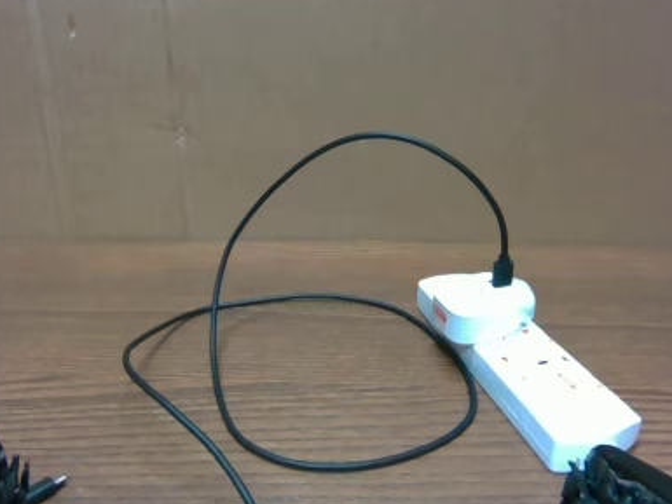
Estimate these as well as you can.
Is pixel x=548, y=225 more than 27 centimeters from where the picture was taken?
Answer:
Yes
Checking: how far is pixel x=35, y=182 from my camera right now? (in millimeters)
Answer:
613 millimeters
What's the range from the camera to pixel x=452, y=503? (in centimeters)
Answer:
30.9 centimeters
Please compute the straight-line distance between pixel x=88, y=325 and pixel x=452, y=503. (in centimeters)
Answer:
32.8 centimeters
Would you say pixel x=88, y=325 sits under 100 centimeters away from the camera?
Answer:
Yes
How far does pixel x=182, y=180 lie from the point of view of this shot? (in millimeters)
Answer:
609 millimeters
